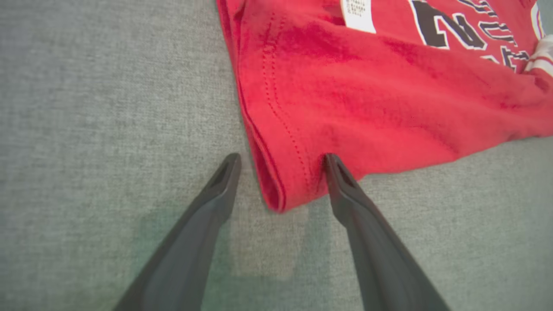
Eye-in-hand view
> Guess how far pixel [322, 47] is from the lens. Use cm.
11.3 cm
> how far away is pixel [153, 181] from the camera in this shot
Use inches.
3.3 in
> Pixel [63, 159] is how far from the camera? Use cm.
7.6 cm
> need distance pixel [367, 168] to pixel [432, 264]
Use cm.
6.7 cm
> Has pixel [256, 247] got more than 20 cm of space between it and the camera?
nope
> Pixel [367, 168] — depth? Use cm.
11.1 cm
